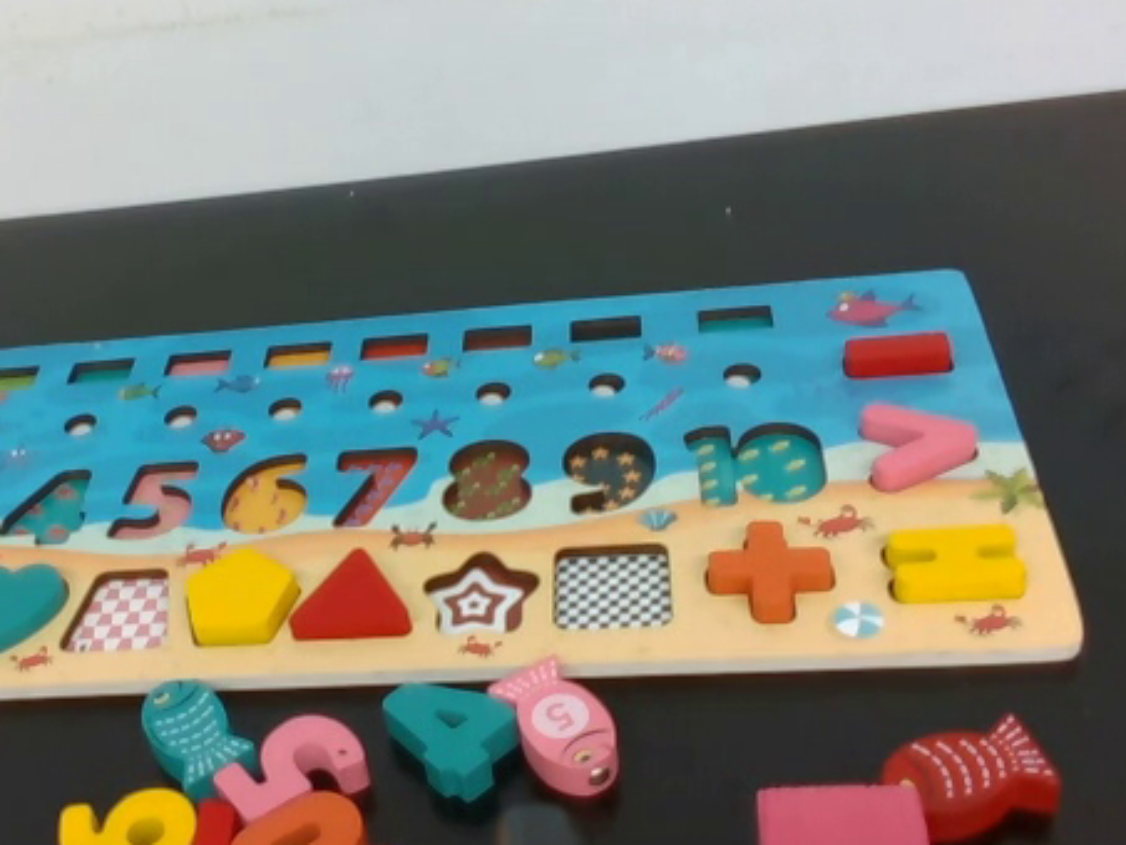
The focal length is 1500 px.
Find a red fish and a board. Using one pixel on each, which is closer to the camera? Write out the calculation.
Red fish: pixel (970, 779), depth ≈ 31.8 cm
Board: pixel (1040, 607), depth ≈ 36.0 cm
Depths: 31.8 < 36.0
Closer to the camera: red fish
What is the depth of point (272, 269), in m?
0.534
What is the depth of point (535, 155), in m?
0.568
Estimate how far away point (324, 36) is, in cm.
54.5
